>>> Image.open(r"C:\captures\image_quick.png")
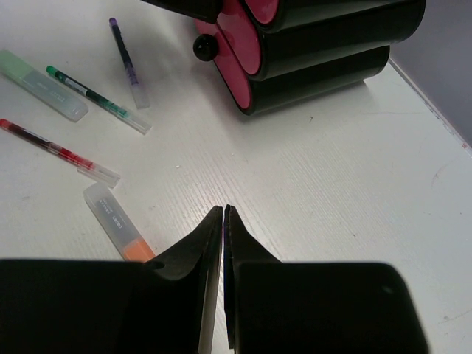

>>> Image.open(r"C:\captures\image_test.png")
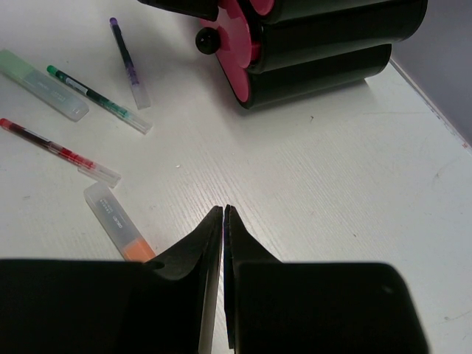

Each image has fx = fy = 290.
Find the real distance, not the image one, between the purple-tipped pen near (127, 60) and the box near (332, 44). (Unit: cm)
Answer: 23.7 centimeters
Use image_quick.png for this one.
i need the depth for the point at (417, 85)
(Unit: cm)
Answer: 42.1 centimeters
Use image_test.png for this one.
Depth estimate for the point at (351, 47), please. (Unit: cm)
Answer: 29.2 centimeters
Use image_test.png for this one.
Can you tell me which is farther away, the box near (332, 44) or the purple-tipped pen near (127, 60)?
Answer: The purple-tipped pen
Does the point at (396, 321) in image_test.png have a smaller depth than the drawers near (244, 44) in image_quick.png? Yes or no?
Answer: Yes
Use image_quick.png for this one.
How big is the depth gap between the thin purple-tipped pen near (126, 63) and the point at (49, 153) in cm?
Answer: 4.6 centimeters
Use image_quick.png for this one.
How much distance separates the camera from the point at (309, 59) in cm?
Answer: 28.0 centimeters
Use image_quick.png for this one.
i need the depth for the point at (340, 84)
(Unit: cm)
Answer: 35.8 centimeters
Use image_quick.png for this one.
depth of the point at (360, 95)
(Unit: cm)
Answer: 38.9 centimeters
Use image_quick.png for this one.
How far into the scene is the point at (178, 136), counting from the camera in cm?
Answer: 33.0 centimeters
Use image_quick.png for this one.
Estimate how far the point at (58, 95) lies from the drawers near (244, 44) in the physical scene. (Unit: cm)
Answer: 21.2 centimeters
